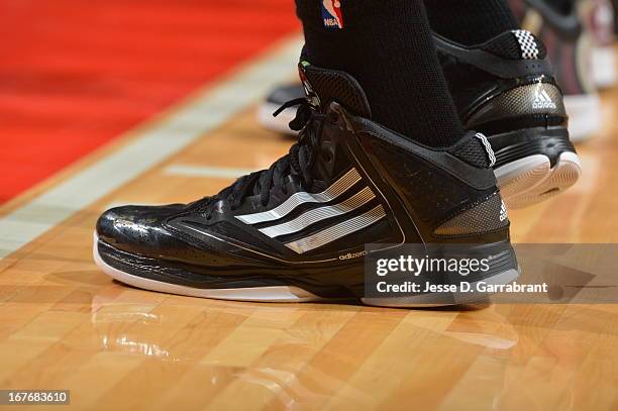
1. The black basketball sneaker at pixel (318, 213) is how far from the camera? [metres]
1.388 metres
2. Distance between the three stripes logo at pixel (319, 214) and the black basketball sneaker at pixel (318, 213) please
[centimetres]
0.1 centimetres
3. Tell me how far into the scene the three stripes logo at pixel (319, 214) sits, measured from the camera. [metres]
1.388 metres
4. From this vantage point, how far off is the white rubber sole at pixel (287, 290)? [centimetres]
140.7 centimetres
